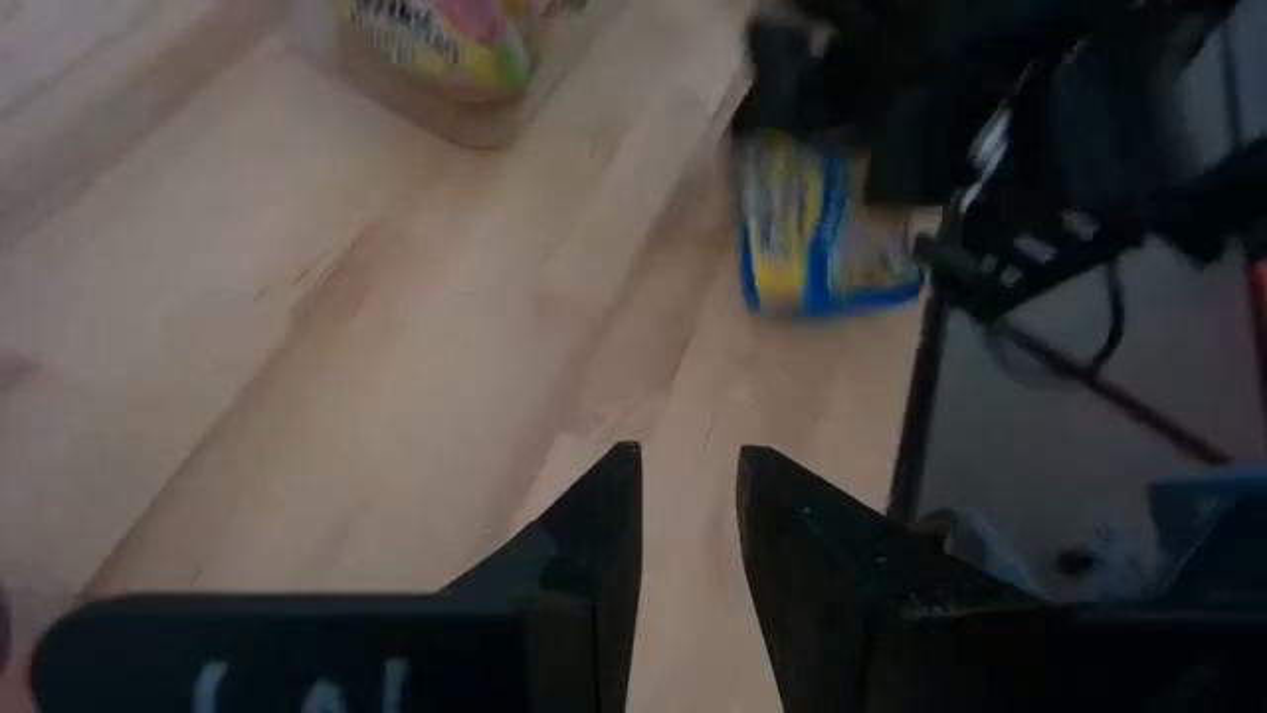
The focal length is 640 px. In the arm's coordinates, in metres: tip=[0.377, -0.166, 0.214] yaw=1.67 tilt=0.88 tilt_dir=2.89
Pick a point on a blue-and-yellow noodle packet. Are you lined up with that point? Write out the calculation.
Blue-and-yellow noodle packet: pixel (828, 266)
Spot straight below the gripper: (482, 604)
Error right in the picture: about 0.179 m
Error up in the picture: about 0.196 m
Picture right, in the arm's axes = (cos(yaw), sin(yaw)) = (cos(1.67), sin(1.67)) = (-0.099, 0.995)
Picture up, in the arm's axes = (-sin(yaw), cos(yaw)) = (-0.995, -0.099)
Move = error right * picture right + error up * picture up = 0.179 * (-0.099, 0.995) + 0.196 * (-0.995, -0.099) = (-0.213, 0.159) m
Goal = tip + move = (0.377, -0.166) + (-0.213, 0.159) = (0.164, -0.007) m
Length of the move = sqrt((-0.213)^2 + 0.159^2) = 0.266 m
Lined up (within 0.02 m)? 0.266 >= 0.02, so no
